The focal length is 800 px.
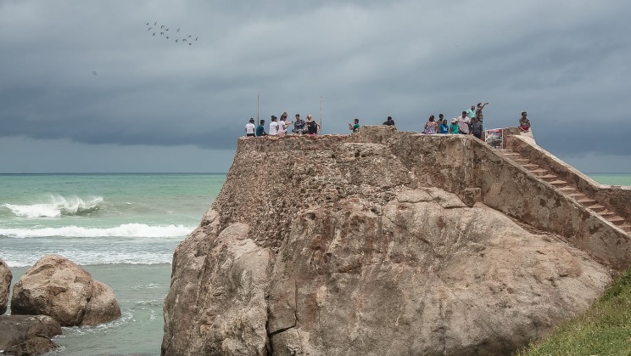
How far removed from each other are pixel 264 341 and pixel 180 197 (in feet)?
208

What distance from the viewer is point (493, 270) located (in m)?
17.0

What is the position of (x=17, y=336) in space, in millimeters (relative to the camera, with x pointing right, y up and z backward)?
(-8529, -4537, -23060)

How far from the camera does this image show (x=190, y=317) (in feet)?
63.3

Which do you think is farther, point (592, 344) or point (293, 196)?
point (293, 196)

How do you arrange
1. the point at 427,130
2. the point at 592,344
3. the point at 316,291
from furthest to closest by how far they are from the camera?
the point at 427,130 → the point at 316,291 → the point at 592,344

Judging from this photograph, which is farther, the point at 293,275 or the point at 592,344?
the point at 293,275

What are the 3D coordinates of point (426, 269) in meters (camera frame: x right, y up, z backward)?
(2.41, -1.99, -17.32)

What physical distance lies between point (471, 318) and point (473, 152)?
4518 millimetres

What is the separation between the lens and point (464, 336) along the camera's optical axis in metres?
16.3

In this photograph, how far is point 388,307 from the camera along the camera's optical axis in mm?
16929

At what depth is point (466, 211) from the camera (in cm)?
1835

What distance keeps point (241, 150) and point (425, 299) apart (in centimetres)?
731

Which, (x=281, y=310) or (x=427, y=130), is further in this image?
(x=427, y=130)

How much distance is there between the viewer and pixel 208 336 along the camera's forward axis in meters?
18.4

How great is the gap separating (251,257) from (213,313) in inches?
60.6

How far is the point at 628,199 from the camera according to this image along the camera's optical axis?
64.6 feet

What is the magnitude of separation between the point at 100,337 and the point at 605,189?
50.3ft

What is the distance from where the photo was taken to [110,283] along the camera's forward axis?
34.1m

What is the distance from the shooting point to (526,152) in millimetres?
21330

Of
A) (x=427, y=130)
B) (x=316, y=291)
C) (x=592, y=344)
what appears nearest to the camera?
(x=592, y=344)

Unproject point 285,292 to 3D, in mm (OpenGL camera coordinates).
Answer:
(-668, -2545, -17771)

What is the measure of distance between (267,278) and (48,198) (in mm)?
61084
